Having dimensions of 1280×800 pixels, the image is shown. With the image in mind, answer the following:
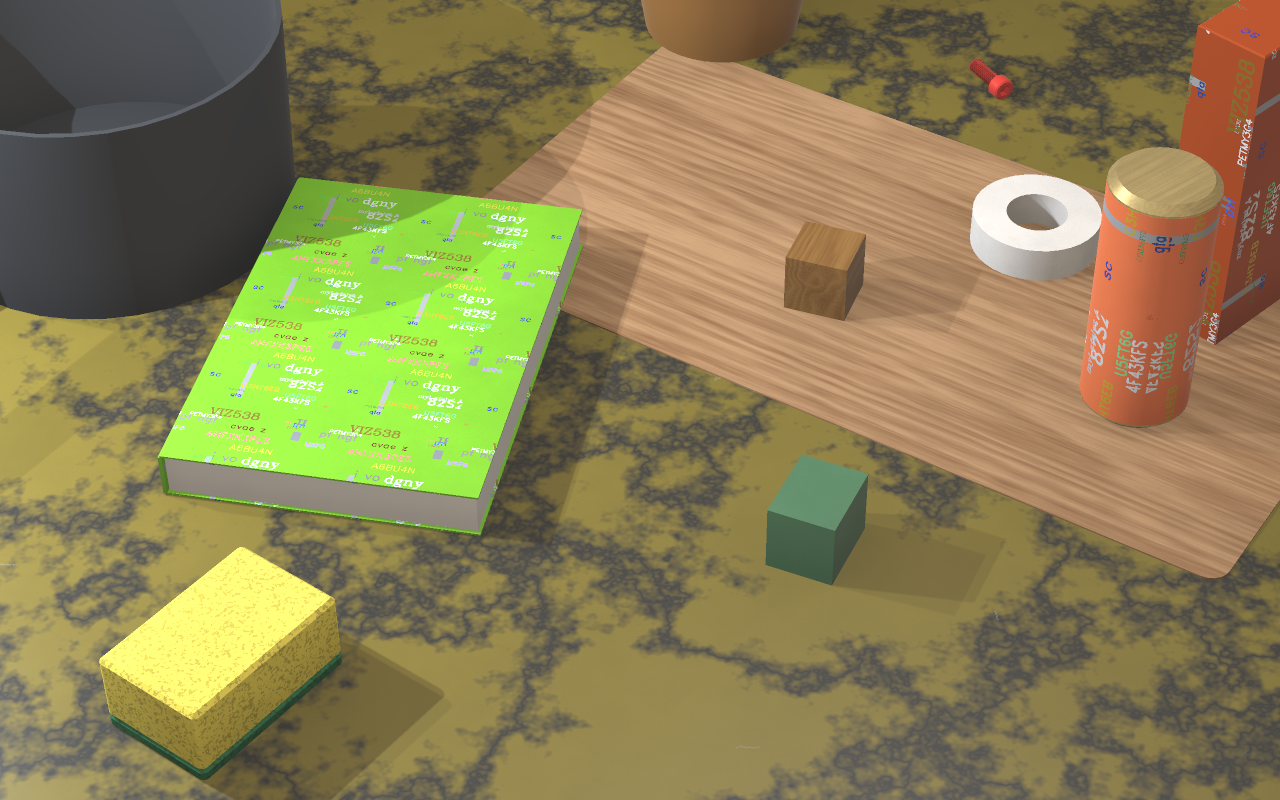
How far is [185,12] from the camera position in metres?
1.454

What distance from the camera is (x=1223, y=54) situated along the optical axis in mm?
1238

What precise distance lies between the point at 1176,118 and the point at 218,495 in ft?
1.928

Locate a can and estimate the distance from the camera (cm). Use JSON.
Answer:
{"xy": [1150, 285], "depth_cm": 122.4}

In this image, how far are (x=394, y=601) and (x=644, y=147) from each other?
370mm

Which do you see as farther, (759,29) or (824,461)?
(759,29)

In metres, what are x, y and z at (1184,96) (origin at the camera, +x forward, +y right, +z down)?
(1.502, 0.308, -0.172)

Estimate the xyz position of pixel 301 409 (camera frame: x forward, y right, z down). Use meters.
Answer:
(1.263, -0.161, 0.005)

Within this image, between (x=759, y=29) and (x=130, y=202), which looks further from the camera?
(x=759, y=29)

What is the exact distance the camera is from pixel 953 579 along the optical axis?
3.963 feet

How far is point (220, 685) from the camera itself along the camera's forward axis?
1.106 metres

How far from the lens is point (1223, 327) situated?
1.328m

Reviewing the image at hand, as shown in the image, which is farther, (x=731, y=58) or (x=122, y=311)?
(x=731, y=58)

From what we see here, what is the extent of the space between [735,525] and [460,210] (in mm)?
255

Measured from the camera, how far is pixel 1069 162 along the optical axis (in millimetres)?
1454

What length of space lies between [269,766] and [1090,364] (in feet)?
1.440

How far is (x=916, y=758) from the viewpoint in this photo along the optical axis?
3.695 feet

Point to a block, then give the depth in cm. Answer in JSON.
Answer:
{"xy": [816, 519], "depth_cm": 118.9}

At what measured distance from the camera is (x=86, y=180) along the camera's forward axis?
1297 millimetres
